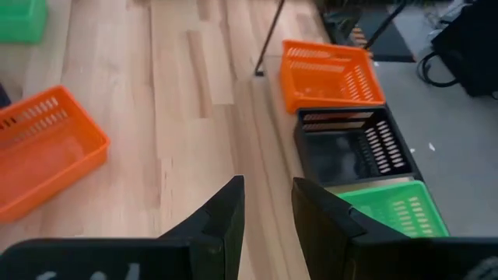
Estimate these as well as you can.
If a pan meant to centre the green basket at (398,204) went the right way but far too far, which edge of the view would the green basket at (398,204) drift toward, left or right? left
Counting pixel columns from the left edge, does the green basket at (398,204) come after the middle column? yes
